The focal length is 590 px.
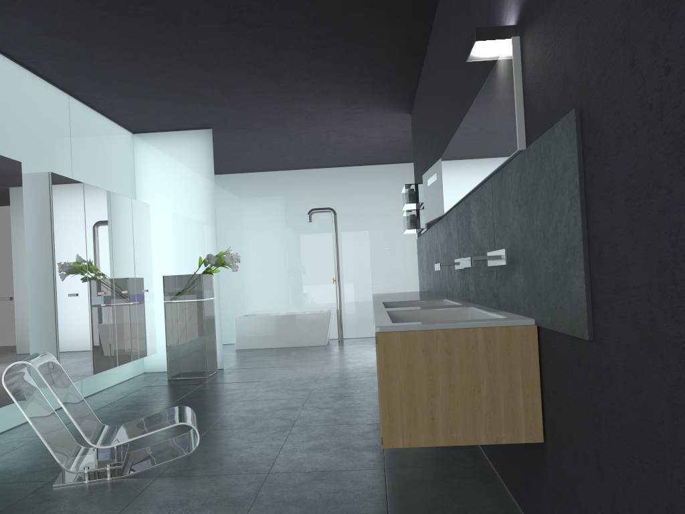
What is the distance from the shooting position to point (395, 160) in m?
12.8

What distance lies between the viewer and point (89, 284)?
6.83 meters

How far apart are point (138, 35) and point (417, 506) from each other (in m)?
4.98

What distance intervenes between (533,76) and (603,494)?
1698 mm

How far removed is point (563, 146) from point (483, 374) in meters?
1.07

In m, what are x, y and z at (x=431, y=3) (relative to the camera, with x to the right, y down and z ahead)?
(0.82, -2.44, 5.42)

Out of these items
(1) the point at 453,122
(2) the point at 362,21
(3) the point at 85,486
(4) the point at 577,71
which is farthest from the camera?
(2) the point at 362,21

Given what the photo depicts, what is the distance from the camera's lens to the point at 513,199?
117 inches

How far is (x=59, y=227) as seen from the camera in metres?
6.23

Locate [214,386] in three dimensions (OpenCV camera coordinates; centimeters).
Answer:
(-167, 152, 775)

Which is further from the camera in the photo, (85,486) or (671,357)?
(85,486)

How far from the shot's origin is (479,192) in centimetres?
385

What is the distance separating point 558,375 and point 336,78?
571cm

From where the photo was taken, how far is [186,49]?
244 inches

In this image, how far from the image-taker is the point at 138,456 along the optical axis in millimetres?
4550

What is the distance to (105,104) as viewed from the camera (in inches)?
310

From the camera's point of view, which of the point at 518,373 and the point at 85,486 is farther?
the point at 85,486

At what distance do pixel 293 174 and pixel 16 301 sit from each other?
8.28 metres

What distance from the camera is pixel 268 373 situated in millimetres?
8570

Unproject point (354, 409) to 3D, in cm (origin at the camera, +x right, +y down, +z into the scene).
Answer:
(12, 140, 592)

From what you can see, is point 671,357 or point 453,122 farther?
point 453,122

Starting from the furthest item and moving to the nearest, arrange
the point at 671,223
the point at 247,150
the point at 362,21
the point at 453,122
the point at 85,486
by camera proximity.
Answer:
the point at 247,150 > the point at 362,21 > the point at 453,122 > the point at 85,486 > the point at 671,223

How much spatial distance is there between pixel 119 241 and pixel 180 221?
5.56ft
